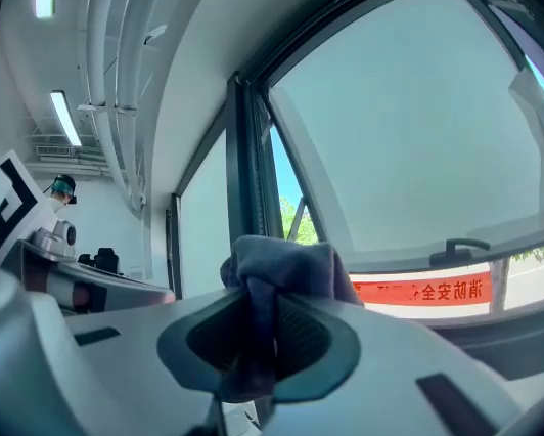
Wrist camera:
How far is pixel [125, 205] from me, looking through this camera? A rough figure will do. 216 cm
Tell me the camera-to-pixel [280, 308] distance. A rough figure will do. 10 cm
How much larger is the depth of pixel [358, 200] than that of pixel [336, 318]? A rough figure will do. 38 cm
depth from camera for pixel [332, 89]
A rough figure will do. 38 cm
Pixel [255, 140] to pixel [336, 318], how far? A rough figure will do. 45 cm
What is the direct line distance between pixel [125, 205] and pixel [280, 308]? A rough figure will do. 341 cm
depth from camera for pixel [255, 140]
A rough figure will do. 41 cm
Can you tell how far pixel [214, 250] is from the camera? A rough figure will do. 96 cm
